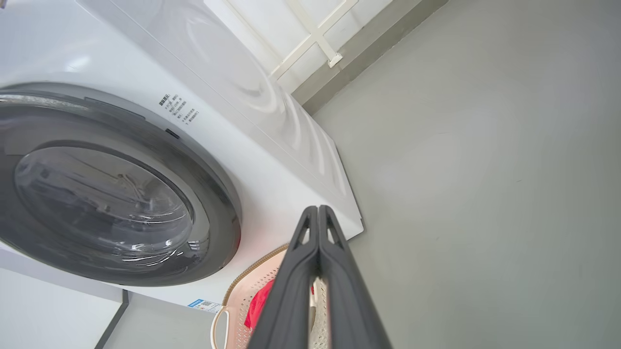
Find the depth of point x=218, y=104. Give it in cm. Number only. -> 35.9
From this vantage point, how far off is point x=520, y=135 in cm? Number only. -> 44.2
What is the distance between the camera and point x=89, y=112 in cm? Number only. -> 28.9
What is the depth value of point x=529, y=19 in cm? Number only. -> 57.0
